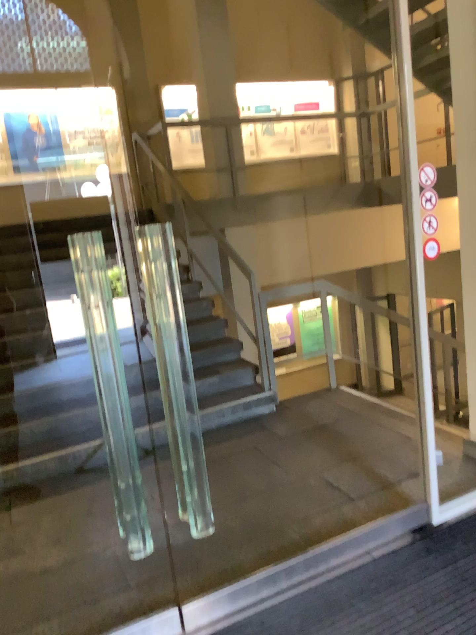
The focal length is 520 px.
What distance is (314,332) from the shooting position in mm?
4434

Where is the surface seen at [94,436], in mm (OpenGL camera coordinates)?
(-1006, -888, -3699)

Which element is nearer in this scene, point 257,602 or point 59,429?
point 257,602

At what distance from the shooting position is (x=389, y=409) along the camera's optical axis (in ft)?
12.7

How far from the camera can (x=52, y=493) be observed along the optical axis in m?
3.26

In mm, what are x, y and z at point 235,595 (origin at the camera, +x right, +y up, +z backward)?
(-6, -1170, -2156)

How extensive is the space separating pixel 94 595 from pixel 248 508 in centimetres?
88

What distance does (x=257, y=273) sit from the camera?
409 cm

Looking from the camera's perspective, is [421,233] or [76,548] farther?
[76,548]

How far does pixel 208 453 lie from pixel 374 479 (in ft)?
3.67

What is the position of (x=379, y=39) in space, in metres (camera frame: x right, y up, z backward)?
(1.15, 2.19, -4.23)

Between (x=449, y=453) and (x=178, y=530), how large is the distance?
1649mm

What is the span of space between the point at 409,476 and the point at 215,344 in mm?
2169

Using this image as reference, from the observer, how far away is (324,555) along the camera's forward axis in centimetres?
226

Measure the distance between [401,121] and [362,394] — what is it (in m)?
2.61

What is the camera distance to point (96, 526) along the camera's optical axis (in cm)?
281

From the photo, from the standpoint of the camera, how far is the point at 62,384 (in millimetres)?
4012

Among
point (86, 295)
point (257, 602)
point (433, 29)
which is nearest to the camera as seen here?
point (86, 295)

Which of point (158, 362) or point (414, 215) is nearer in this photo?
point (158, 362)

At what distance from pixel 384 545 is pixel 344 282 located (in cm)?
264

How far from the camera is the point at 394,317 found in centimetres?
359

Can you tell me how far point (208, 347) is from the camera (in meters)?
4.63

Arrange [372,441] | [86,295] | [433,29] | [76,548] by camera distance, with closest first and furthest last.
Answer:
[86,295] → [76,548] → [372,441] → [433,29]
